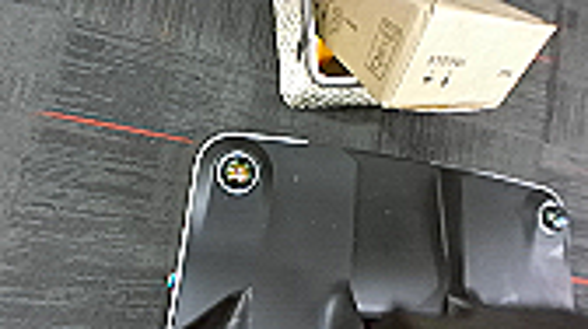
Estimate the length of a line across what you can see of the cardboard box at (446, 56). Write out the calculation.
Actual size ≈ 31.2 cm
Edge pixels: (341, 56), (533, 56)
Apparent size = 533 - 341 = 192 px
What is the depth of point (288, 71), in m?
0.66
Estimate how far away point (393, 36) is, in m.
0.43
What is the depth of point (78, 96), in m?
0.60
